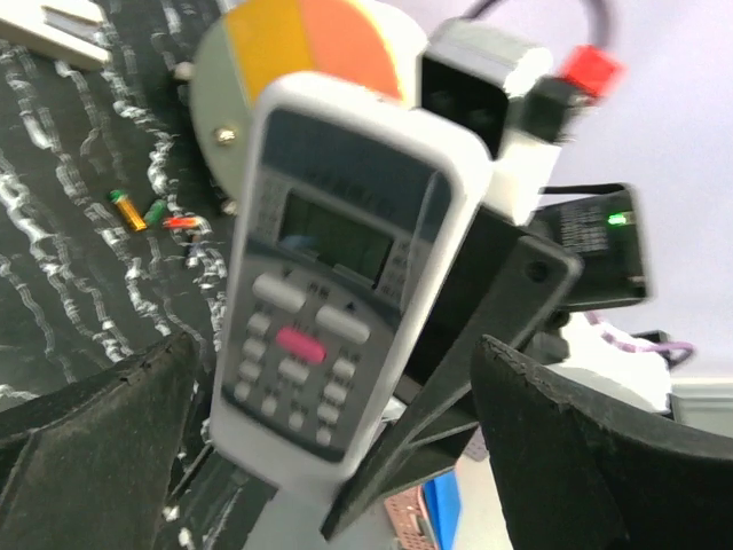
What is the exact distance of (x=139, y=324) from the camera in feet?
1.498

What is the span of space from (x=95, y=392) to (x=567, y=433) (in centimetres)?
8.8

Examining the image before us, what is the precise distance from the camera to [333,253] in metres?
0.119

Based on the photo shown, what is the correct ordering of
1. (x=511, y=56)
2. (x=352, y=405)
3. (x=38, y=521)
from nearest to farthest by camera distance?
(x=38, y=521) → (x=352, y=405) → (x=511, y=56)

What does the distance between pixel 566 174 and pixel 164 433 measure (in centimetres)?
67.9

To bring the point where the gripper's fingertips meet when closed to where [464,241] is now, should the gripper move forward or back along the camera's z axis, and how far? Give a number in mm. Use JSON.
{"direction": "forward", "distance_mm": 49}

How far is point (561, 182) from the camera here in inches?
27.58

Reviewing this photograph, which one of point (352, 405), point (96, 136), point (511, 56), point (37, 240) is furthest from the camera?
point (96, 136)

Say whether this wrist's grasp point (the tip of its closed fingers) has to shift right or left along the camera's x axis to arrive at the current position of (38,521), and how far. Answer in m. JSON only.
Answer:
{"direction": "left", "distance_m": 0.037}

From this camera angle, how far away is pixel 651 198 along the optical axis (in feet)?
2.219

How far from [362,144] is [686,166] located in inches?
26.82

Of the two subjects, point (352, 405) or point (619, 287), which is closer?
point (352, 405)

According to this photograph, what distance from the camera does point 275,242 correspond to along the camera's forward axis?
12.4 centimetres

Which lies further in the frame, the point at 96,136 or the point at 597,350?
the point at 96,136

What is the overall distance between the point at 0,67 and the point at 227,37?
0.200m

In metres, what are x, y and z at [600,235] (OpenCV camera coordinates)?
(0.112, -0.019, 0.243)

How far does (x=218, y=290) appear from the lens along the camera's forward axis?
1.865 ft

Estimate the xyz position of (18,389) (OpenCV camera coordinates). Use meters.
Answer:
(-0.257, 0.084, 0.347)

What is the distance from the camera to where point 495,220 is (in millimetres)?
190

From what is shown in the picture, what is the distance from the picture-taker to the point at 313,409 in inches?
5.69

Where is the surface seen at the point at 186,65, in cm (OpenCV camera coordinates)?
(-19.7, -22.9, 53.1)

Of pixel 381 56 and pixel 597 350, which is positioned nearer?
pixel 597 350

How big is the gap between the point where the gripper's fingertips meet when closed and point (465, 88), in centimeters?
10.2

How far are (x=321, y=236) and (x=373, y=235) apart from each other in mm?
13

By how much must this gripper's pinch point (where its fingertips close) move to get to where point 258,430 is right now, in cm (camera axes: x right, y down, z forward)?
(-2.4, 3.1, 0.8)

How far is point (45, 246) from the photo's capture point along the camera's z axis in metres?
0.379

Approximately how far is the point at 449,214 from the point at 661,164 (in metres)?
0.663
